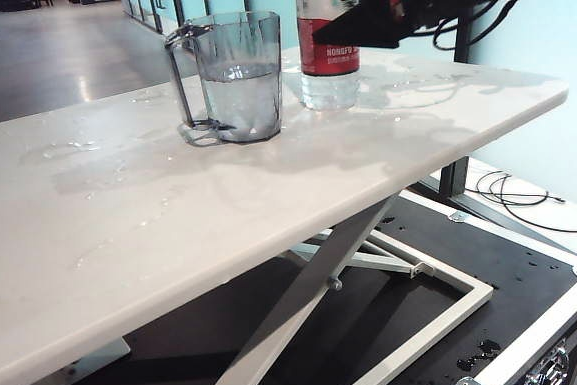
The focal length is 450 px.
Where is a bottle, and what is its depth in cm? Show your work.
Pixel: (329, 65)
Endpoints: (301, 55), (358, 53)
Size in the image = sqrt((358 - 301)^2 + (55 - 53)^2) = 57 px
Actual size: about 6.0 cm
Distance = focal length * actual size / size in the image = 450 * 6.0 / 57 = 47.4 cm
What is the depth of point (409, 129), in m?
0.43
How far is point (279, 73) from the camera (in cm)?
42.0
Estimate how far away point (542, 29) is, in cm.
137.4
